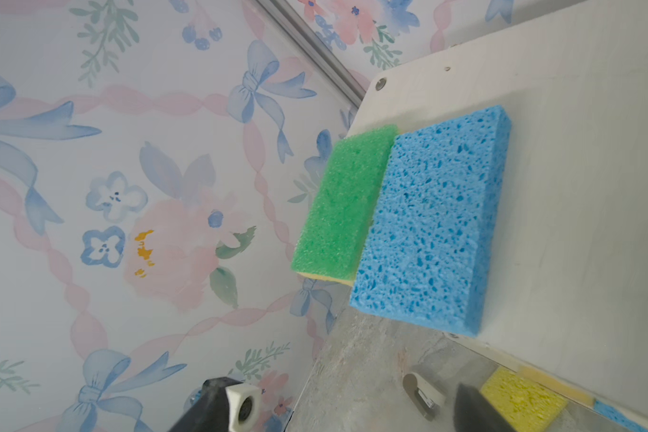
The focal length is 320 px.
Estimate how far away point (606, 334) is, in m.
0.121
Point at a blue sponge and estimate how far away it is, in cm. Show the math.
Location: (426, 256)
Edge pixels: (413, 323), (451, 120)
Size in pixels = sqrt((451 - 413)**2 + (323 - 120)**2) = 207 px
Actual size ~ 12.2 cm
Depth = focal length * actual size / size in pixels = 320 * 12.2 / 207 = 18.9 cm
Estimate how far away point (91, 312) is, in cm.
49.2
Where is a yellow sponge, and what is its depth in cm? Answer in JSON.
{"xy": [527, 404], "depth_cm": 39.6}
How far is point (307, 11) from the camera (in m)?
0.571
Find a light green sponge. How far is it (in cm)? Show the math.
Location: (334, 232)
Edge pixels: (320, 279), (363, 133)
Size in pixels = sqrt((363 - 320)**2 + (279 - 133)**2) = 152 px
Actual size ~ 11.6 cm
Depth = focal length * actual size / size in pixels = 320 * 11.6 / 152 = 24.4 cm
